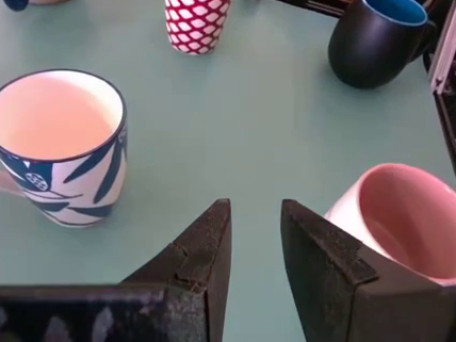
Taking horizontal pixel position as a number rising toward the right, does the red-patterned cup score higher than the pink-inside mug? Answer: no
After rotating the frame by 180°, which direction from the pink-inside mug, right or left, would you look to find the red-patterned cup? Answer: right
